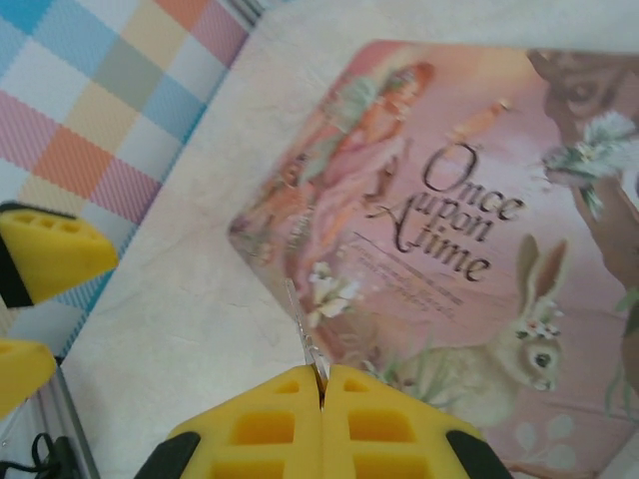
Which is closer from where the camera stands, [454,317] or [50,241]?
[454,317]

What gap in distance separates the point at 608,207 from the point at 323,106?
194 millimetres

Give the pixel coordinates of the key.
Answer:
(305, 334)

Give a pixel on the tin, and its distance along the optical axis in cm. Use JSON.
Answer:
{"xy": [449, 249], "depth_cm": 16.9}

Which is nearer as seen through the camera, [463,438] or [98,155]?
[463,438]

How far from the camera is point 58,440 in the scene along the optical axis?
486 mm

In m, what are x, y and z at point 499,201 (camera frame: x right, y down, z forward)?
(0.077, -0.017, 0.163)

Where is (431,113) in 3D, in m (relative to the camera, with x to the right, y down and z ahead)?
(0.063, -0.069, 0.210)

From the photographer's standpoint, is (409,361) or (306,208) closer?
(409,361)

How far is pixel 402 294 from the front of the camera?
0.174 meters

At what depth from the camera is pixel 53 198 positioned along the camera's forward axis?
622 millimetres

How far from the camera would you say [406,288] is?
0.175 meters

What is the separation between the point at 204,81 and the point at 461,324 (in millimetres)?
731

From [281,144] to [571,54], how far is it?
337mm

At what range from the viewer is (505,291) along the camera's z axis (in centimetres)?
14.6

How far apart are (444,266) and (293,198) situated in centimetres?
12.0

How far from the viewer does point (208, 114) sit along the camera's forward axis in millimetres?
670

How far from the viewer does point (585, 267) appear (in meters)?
0.132

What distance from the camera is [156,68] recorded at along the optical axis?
684 mm
